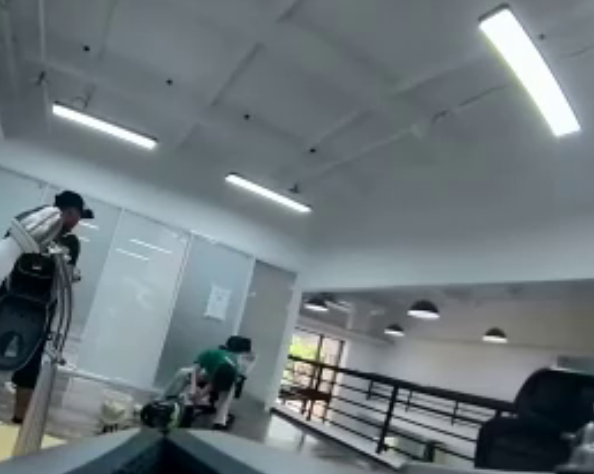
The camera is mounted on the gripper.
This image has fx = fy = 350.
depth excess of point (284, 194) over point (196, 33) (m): 1.23
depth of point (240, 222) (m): 5.45
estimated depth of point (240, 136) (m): 4.49
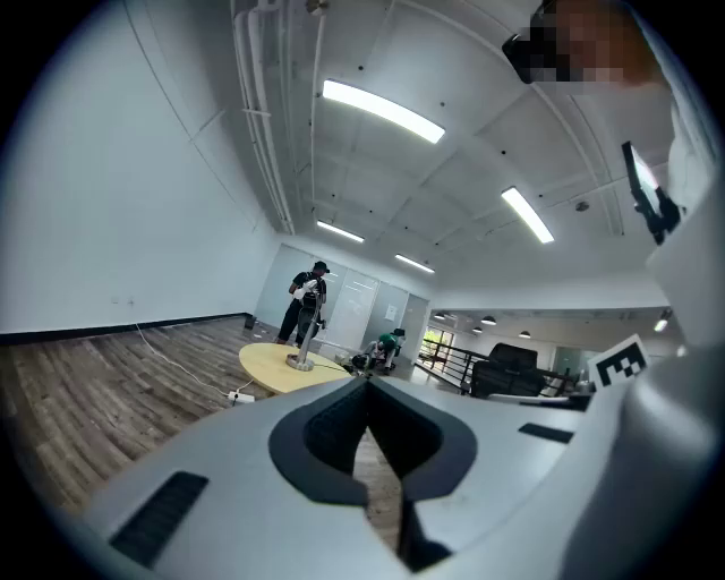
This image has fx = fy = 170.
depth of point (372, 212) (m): 4.42
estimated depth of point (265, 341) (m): 3.02
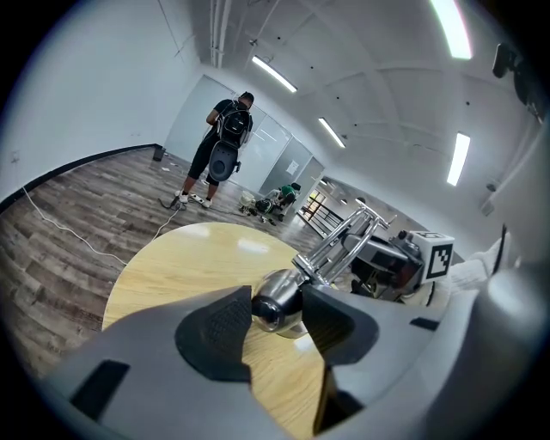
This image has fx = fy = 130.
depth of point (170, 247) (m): 0.20
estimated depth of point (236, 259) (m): 0.29
